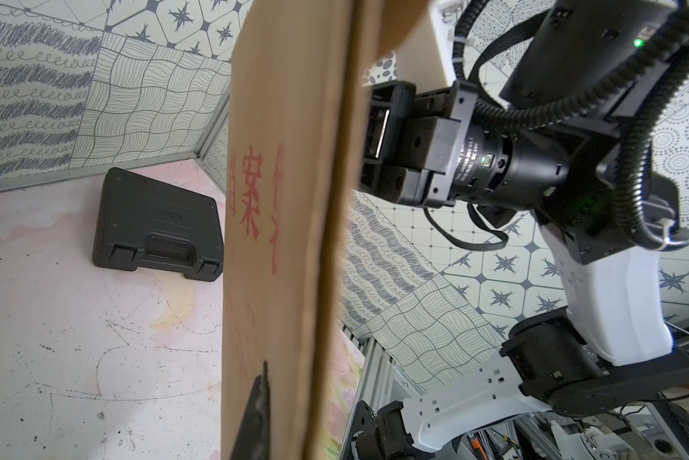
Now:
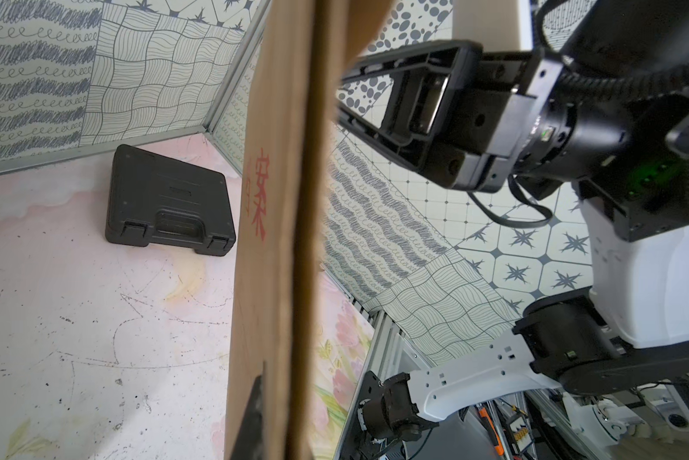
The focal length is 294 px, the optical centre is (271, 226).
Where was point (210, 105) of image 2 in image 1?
[202, 132]
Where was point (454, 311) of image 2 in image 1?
[443, 338]
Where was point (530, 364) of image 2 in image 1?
[519, 387]
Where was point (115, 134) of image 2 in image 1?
[106, 158]
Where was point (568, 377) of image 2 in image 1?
[557, 398]
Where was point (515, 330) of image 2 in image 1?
[502, 352]
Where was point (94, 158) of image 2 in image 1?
[84, 180]
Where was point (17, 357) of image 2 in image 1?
out of view
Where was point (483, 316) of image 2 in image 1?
[471, 342]
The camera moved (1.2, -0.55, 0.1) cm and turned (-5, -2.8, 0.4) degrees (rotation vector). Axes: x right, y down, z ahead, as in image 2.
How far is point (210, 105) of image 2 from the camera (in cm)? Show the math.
Match in image 1: (202, 132)
Lens distortion: small, but non-square pixels can throw off triangulation
Estimated depth ≈ 86.5 cm
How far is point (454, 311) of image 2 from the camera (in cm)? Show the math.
Match in image 1: (443, 338)
Lens distortion: small, but non-square pixels can throw off triangulation
Estimated depth ≈ 74.8 cm
